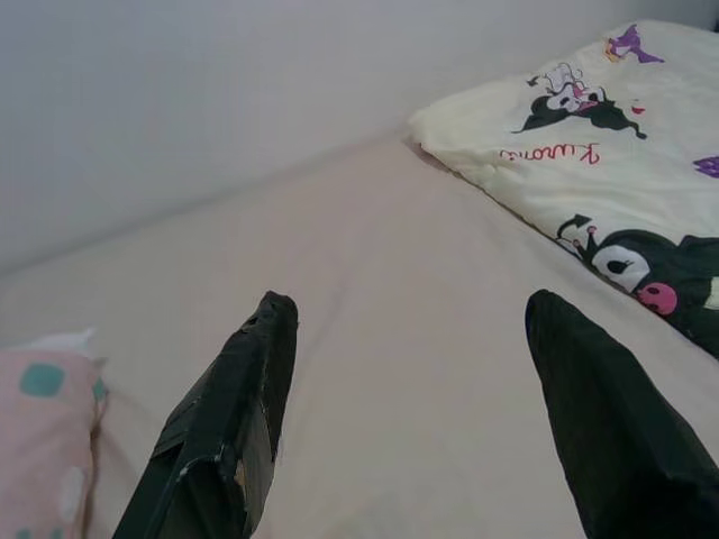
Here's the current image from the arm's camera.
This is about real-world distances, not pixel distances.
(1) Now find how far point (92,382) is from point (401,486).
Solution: That's roughly 0.333 metres.
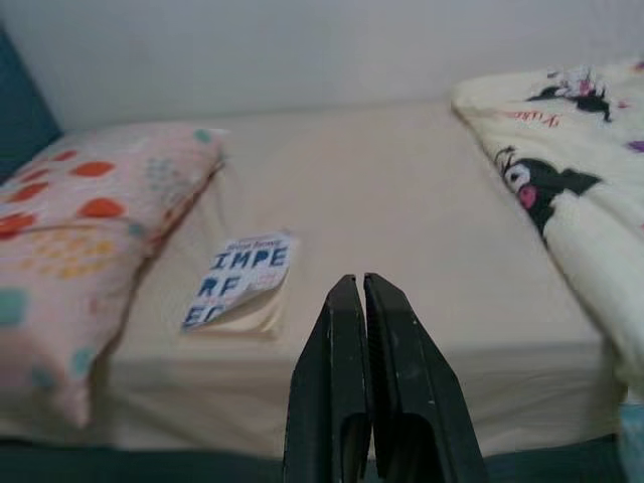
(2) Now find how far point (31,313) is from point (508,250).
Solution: That's roughly 0.649 metres.
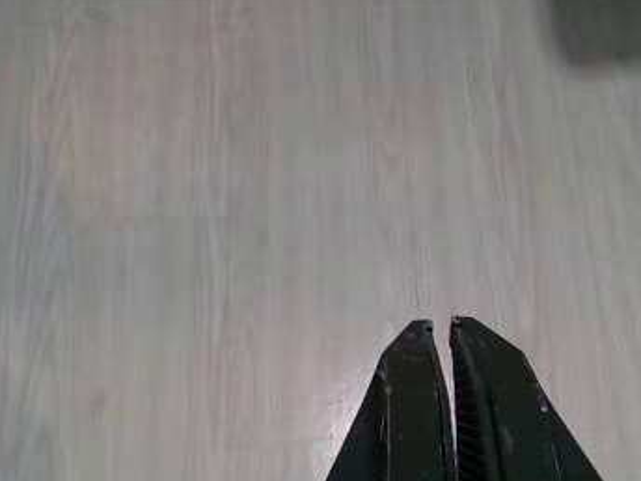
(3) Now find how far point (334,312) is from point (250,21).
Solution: That's roughly 0.345 metres.
